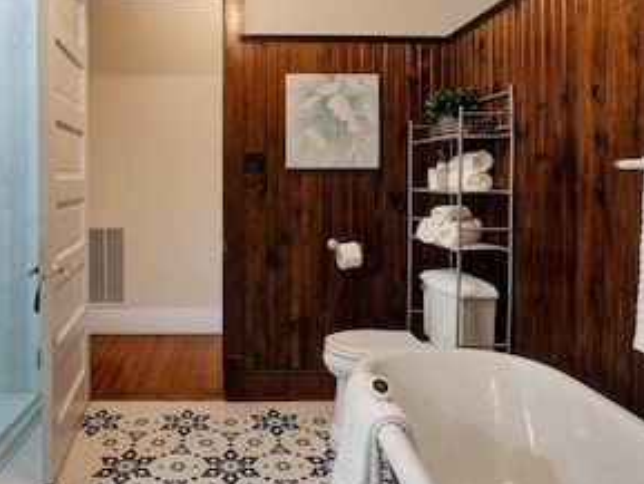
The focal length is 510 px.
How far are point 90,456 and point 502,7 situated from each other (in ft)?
8.27

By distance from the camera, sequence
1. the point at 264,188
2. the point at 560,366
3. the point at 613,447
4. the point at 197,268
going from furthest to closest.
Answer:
the point at 197,268, the point at 264,188, the point at 560,366, the point at 613,447

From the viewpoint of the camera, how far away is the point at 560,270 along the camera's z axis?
1994 millimetres

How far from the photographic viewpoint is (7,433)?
2.12m

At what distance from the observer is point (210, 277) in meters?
3.74

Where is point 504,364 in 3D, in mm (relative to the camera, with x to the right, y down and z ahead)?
(579, 393, 1923)

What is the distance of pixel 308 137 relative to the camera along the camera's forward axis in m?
2.62

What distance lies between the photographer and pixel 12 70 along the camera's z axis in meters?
2.00

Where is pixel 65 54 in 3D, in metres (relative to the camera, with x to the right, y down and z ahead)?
(-1.07, -0.78, 1.90)

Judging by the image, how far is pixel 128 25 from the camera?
11.0 ft

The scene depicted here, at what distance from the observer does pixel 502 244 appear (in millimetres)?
2408

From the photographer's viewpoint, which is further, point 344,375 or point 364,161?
point 364,161

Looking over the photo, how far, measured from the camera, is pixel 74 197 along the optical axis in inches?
83.0

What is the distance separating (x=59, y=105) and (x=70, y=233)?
0.56 m

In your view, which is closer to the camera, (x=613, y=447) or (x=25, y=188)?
(x=613, y=447)

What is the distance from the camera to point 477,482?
182 cm

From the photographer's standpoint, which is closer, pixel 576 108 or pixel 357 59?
pixel 576 108

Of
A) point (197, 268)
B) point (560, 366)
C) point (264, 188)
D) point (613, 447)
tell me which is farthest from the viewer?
point (197, 268)

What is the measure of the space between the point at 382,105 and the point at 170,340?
2159mm

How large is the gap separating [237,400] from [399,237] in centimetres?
118

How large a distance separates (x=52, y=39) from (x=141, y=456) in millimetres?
1700

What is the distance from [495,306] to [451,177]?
1.84ft

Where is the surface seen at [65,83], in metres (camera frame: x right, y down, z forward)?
(-1.07, -0.66, 1.91)
